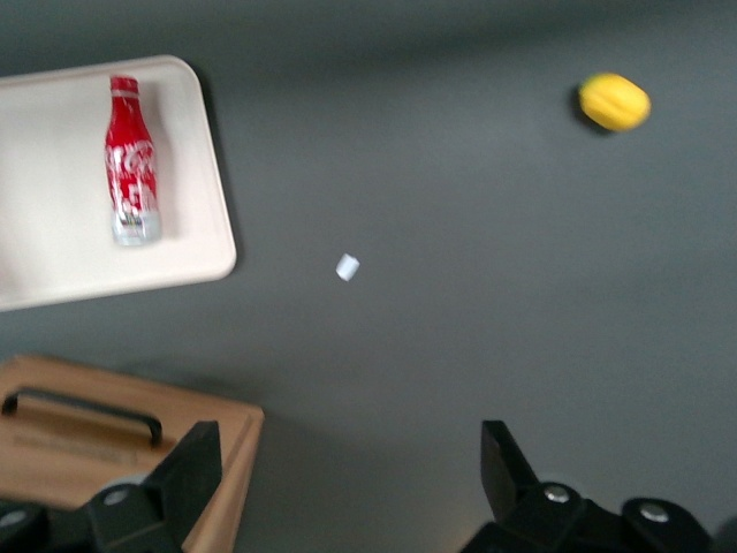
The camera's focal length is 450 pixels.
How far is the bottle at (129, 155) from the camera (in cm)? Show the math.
True size ≈ 19.2 cm
Opposite edges: (122, 76), (137, 244)
Size in pixels = sqrt((137 - 122)^2 + (244 - 76)^2) = 169 px
Distance = focal length * true size / size in pixels = 450 * 19.2 / 169 = 51.1 cm
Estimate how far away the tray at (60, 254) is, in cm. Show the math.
True size ≈ 27.4 cm
Opposite edges: (87, 67), (119, 292)
Size in pixels = sqrt((119 - 87)^2 + (292 - 67)^2) = 227 px
Distance = focal length * true size / size in pixels = 450 * 27.4 / 227 = 54.3 cm
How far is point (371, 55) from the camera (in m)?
0.530
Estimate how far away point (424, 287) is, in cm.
59.5
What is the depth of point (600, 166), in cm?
57.2
